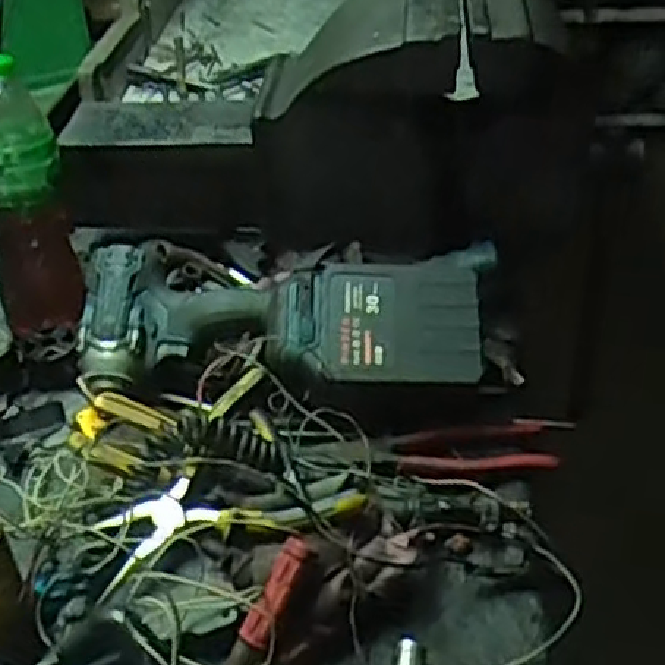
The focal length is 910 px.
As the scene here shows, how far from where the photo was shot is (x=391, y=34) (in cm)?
77.6

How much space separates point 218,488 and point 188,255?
0.363 m

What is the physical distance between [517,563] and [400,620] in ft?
0.326

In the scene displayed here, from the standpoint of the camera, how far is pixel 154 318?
0.764 m

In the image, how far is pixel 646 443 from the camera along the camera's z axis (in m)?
1.908

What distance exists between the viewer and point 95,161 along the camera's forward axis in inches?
34.98

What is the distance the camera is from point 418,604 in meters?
0.637

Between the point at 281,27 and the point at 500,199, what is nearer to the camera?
the point at 500,199

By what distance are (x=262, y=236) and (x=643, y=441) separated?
1.252 metres

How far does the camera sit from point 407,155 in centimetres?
85.2

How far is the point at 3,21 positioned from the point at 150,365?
94.6 cm

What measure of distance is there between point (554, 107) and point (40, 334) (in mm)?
521

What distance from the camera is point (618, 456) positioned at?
1.908 metres

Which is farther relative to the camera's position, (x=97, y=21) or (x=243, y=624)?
(x=97, y=21)

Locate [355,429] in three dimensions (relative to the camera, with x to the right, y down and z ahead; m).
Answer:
(0.018, 0.079, 0.744)

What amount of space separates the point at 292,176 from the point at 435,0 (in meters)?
0.210

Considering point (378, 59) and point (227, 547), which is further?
point (378, 59)

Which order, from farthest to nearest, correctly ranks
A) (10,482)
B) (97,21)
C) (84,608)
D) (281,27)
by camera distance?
(97,21), (281,27), (10,482), (84,608)

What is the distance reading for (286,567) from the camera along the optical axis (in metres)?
0.584

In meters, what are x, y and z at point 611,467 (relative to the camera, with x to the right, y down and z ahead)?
(0.561, 0.272, 1.869)

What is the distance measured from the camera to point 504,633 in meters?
0.625

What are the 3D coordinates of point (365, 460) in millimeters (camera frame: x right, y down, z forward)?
(25, 99, 710)

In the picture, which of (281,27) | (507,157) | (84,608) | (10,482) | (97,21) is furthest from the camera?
(97,21)
